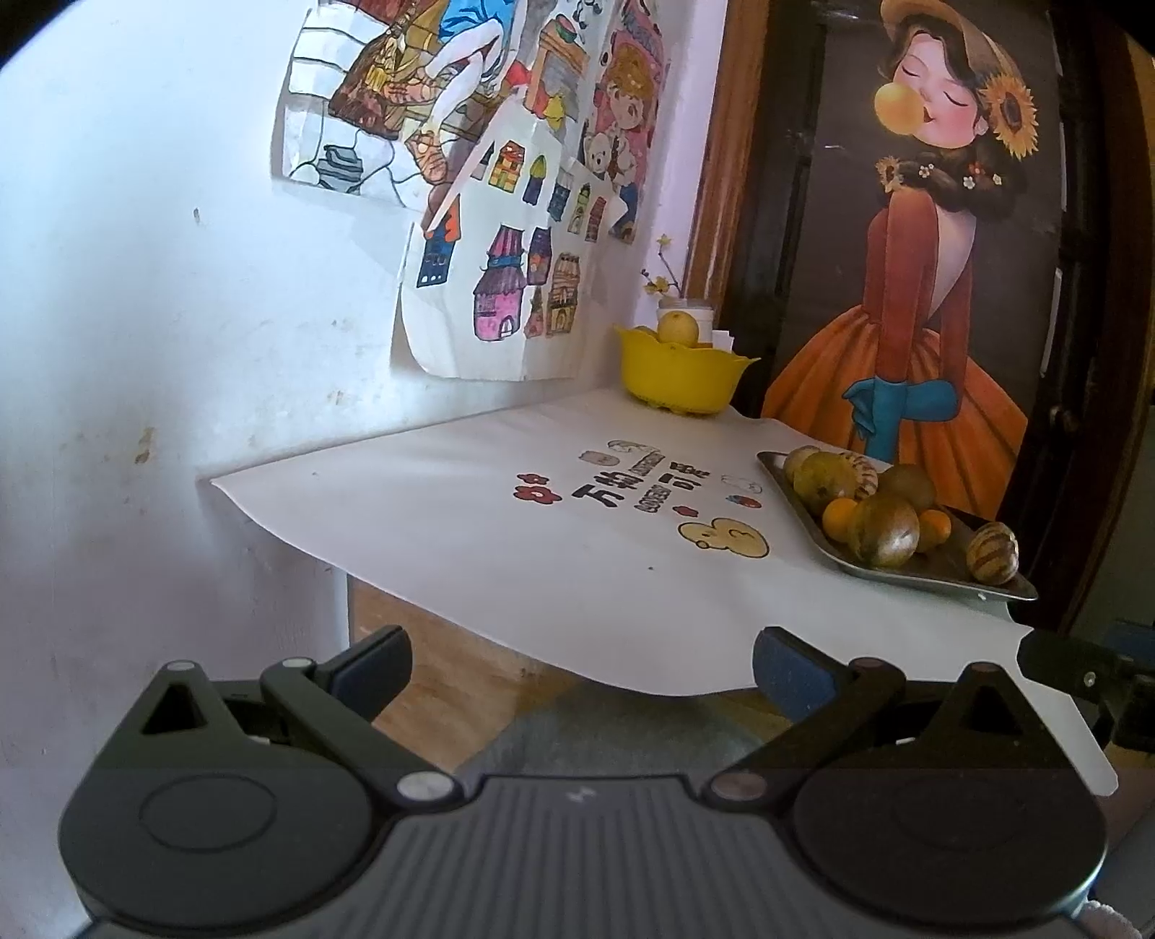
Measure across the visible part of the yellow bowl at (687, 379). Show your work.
Real size ≈ 16.6 cm
Edges: (621, 359), (733, 391)
Size in the image = √((733 − 621)² + (391 − 359)²) = 116 px
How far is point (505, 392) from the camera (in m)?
0.55
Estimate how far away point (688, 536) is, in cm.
32.9
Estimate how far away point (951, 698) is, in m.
0.07
